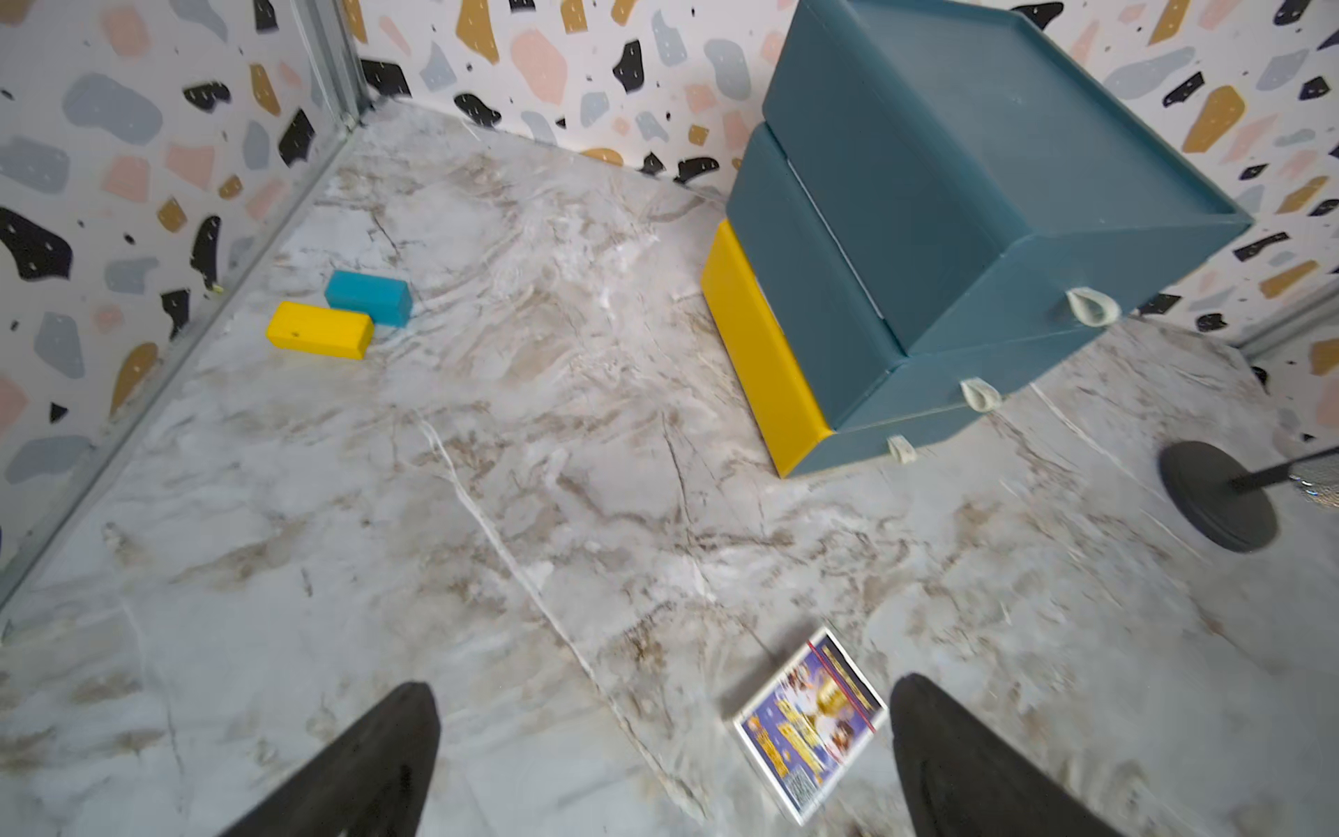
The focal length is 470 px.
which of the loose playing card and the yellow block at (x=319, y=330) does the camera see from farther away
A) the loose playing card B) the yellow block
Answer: B
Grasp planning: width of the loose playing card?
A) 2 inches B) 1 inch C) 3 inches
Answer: C
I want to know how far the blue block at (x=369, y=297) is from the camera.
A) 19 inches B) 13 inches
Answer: B
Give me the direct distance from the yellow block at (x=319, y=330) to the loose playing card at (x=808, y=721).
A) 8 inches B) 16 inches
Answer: B
